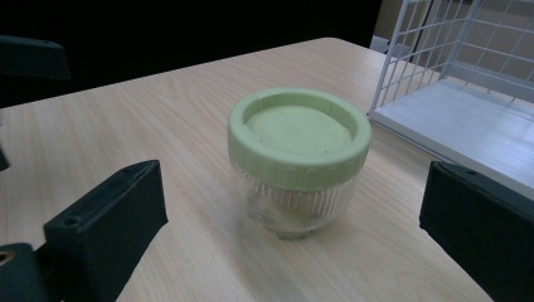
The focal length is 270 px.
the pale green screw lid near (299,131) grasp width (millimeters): 72
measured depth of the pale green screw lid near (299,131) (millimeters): 162
